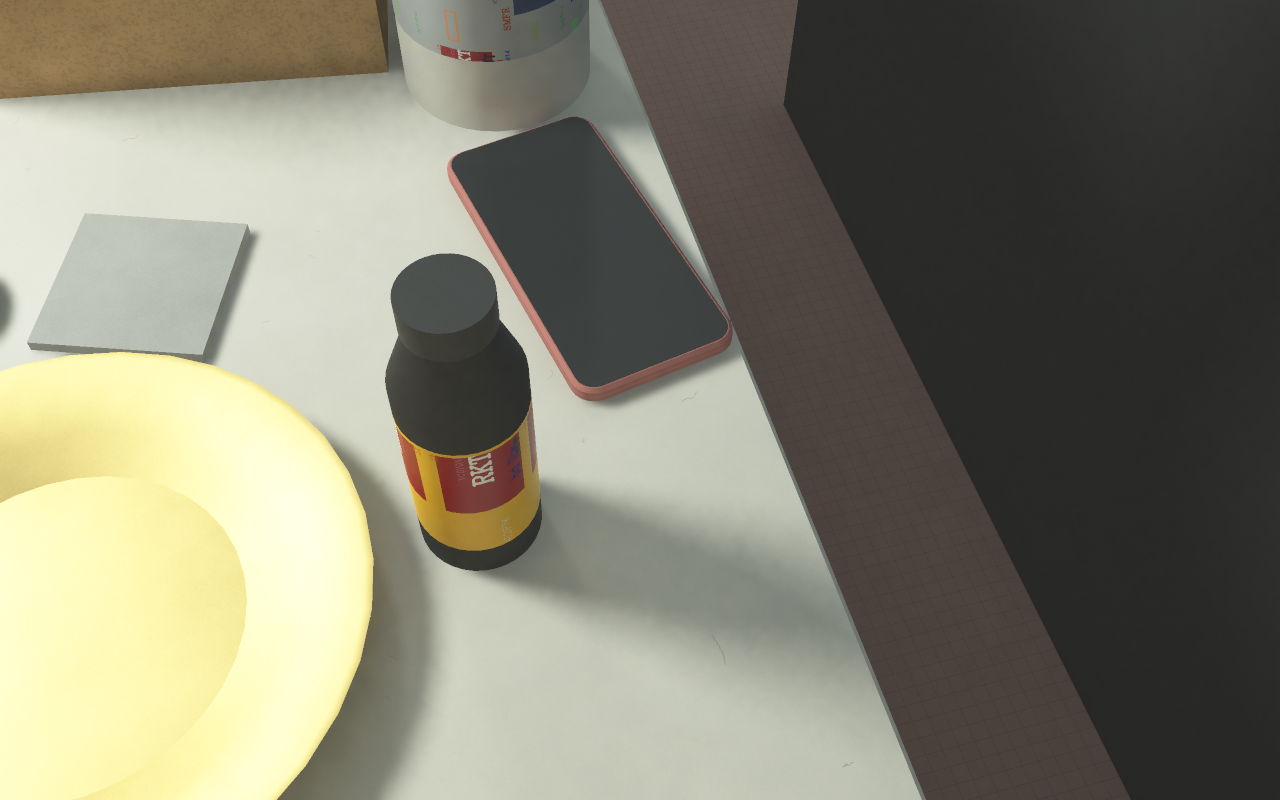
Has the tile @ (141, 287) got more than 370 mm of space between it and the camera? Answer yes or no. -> Yes
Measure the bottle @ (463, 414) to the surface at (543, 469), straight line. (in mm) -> 103
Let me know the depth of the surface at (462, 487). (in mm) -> 407
